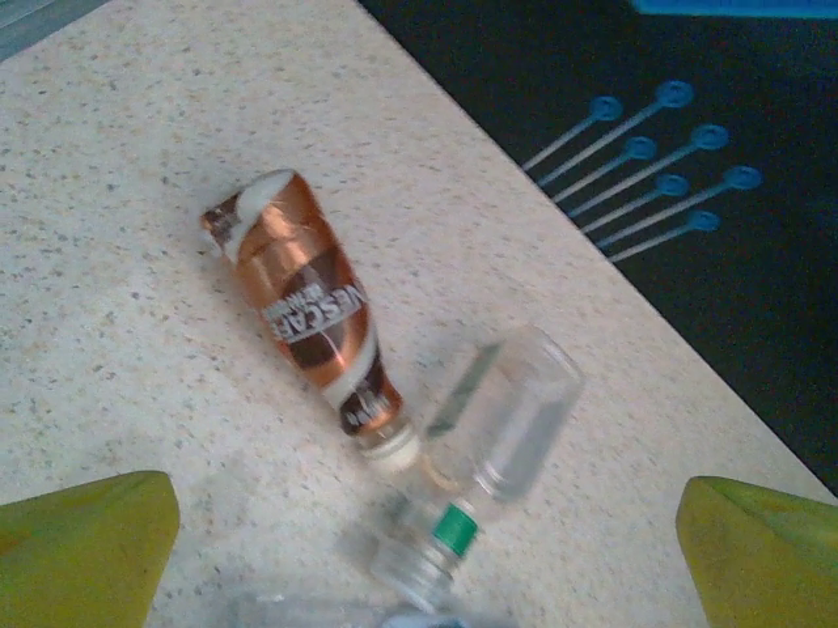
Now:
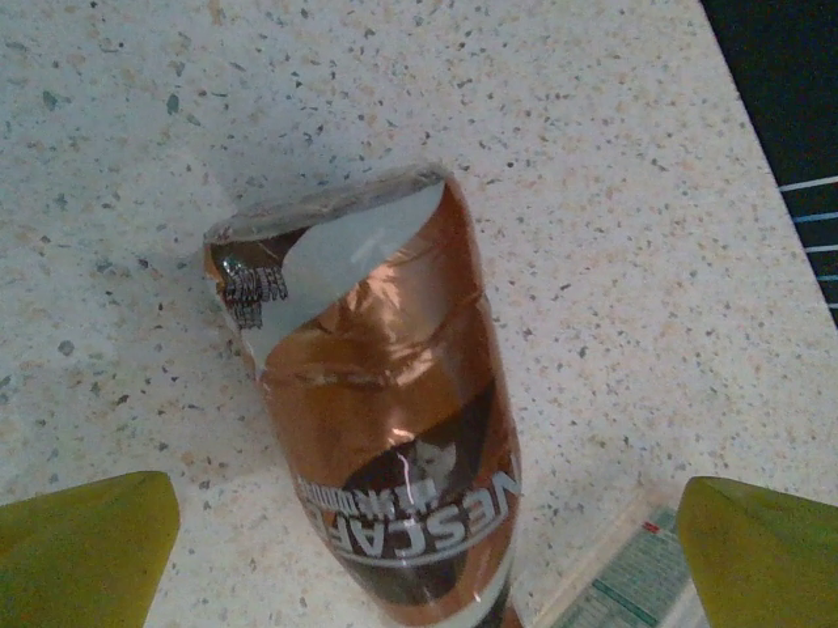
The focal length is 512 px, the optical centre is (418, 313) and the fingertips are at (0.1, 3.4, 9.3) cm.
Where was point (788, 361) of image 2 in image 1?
[564, 267]
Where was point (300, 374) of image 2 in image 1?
[252, 253]
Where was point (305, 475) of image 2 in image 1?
[264, 306]
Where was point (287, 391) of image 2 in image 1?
[248, 265]
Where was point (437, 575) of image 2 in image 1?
[334, 334]
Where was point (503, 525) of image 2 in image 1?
[360, 313]
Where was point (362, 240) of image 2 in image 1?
[261, 190]
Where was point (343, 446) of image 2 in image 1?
[276, 280]
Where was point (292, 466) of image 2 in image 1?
[259, 305]
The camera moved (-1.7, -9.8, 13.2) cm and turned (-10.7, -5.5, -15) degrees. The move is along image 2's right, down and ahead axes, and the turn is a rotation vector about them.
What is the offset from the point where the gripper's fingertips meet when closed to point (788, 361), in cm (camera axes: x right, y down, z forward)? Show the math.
Match in image 1: (564, 267)
Lens distortion: small
Corrected for the turn = (564, 267) rotated by (10.7, 5.5, 15) degrees = (644, 215)
Disparity in y = 215 - 361 = -146 px
Pixels from centre = 215 - 313 = -98 px
Depth = (focal length × move down - pixels from centre × move ahead) / disparity = (512 × (-9.8) - (-98) × 13.2) / (-146) = (-5017.6 - (-1293.6)) / (-146) = -3724 / (-146) = 25.5 cm
Right of the camera ≈ 18.7 cm
Down from the camera ≈ 2.5 cm
Offset = (right, down, depth) - fingertips = (18.7, 2.5, 25.5) - (0.1, 3.4, 9.3) = (18.6, -0.9, 16.2) cm
Between the fingers? no
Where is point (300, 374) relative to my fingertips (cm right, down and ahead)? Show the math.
Match in image 1: (252, 253)
Lens distortion: small
Corrected for the turn = (252, 253) rotated by (10.7, 5.5, 15) degrees = (332, 120)
Disparity in y = 120 - 374 = -254 px
Pixels from centre = 120 - 313 = -193 px
Depth = (focal length × move down - pixels from centre × move ahead) / disparity = (512 × (-9.8) - (-193) × 13.2) / (-254) = (-5017.6 - (-2547.6)) / (-254) = -2470 / (-254) = 9.7 cm
Right of the camera = (x - centre x) × depth / focal length = (300 - 418) × 9.7 / 512 = -2.2 cm
Down from the camera = (y - centre y) × depth / focal length = (374 - 313) × 9.7 / 512 = 1.2 cm
Offset = (right, down, depth) - fingertips = (-2.2, 1.2, 9.7) - (0.1, 3.4, 9.3) = (-2.3, -2.2, 0.4) cm
Between the fingers? no
